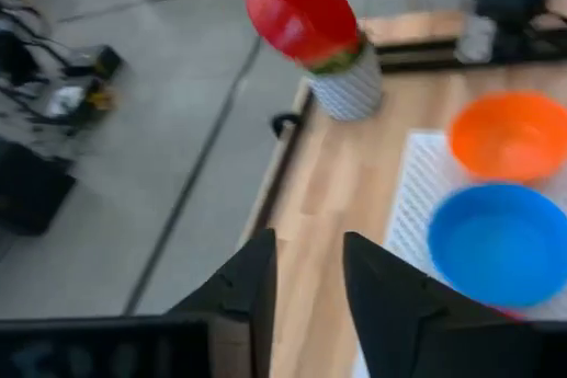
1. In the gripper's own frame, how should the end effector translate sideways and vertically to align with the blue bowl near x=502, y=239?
Aligning the claw with the blue bowl near x=502, y=239 in the gripper's own frame takes 215 mm to the right and 119 mm down.
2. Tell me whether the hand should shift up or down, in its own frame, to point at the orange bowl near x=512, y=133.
For pointing at the orange bowl near x=512, y=133, the required vertical shift in the tool frame is down.
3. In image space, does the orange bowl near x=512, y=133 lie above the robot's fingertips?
Yes.
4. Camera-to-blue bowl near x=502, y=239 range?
Along the camera's viewing axis, the blue bowl near x=502, y=239 is 358 mm out.
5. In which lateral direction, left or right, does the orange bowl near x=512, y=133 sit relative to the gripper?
Measured against the claw, the orange bowl near x=512, y=133 lies right.
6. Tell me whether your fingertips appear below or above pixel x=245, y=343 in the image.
The fingertips appear above pixel x=245, y=343 in the image.
